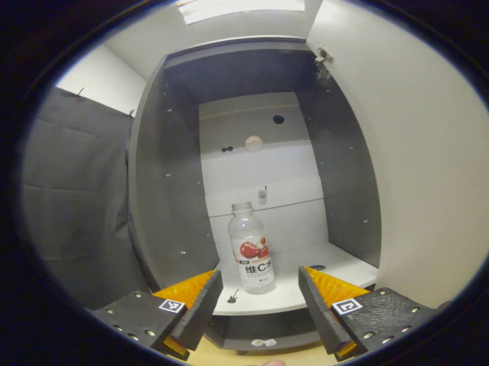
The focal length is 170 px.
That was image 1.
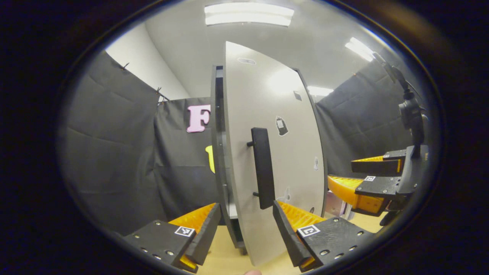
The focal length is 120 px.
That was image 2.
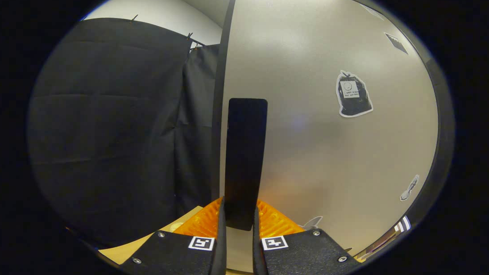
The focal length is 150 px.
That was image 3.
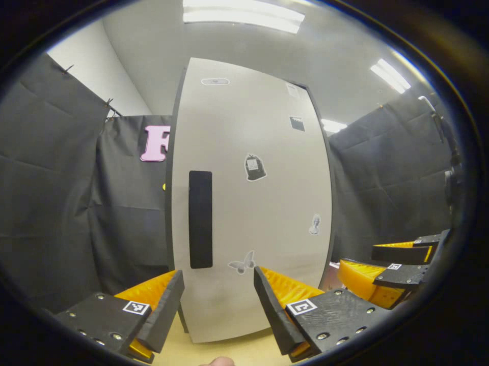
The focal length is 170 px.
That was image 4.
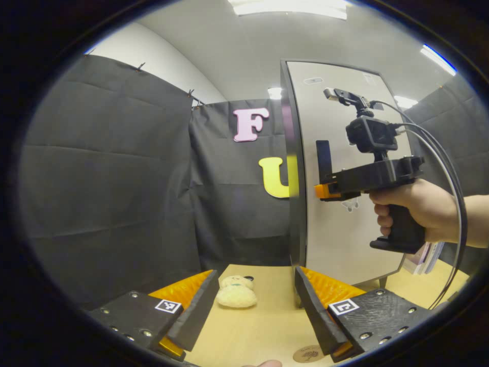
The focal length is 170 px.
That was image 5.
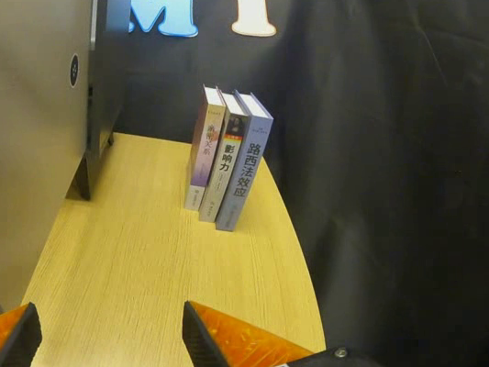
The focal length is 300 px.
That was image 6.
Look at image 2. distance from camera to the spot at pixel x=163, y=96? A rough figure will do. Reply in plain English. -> 126 cm or so.
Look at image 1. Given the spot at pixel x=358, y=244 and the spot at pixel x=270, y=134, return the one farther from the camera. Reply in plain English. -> The spot at pixel x=270, y=134 is further.
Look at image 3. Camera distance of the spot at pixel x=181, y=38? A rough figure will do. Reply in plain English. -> Depth: 88 cm.
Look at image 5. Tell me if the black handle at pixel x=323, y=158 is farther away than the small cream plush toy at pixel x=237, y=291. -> Nope.
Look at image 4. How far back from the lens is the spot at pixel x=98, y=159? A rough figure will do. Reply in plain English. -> It's about 78 cm away.
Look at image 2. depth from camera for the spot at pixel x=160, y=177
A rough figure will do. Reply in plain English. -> Roughly 83 cm.
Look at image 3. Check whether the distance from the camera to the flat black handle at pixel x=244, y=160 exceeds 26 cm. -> Nope.
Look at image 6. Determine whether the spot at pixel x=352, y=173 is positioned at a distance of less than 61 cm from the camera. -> Nope.
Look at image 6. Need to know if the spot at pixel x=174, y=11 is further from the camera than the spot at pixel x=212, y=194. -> Yep.
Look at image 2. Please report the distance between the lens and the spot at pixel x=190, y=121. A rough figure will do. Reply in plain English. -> The camera is 114 cm from the spot at pixel x=190, y=121.
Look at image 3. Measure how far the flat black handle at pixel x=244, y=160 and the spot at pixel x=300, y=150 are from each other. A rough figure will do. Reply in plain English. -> Approximately 6 cm.
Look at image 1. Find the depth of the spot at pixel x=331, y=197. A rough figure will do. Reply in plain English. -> Approximately 41 cm.
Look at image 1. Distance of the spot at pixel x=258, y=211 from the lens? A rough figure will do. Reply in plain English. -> It's about 49 cm away.
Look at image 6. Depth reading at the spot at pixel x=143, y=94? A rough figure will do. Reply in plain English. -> About 83 cm from the camera.
